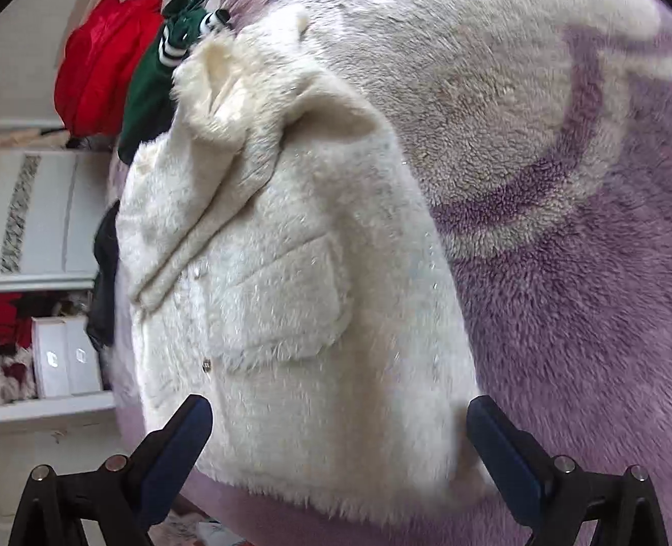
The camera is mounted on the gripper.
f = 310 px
Q1. How far back from the lens is the point at <570, 111>, in meters?
A1. 0.102 m

Q2. how far is the point at <447, 65> from the point at <570, 111> in real life
Give it in meters.
A2. 0.077 m

Q3. At what distance from the camera does the point at <519, 147> appear, in meters?
A3. 0.121 m

Q4. Let me know the depth of the point at <176, 283>. Give it in meters.
A4. 0.340 m

Q5. How distant is the point at <544, 415> from the point at <176, 283>, in meters?
A5. 0.371 m

Q6. Compute the depth of the point at <203, 113> in camera coordinates. Give it in meters.
A6. 0.198 m

Q7. I'm wondering how far the point at <203, 113> is from the point at <519, 147>. Give it in meters.
A7. 0.207 m

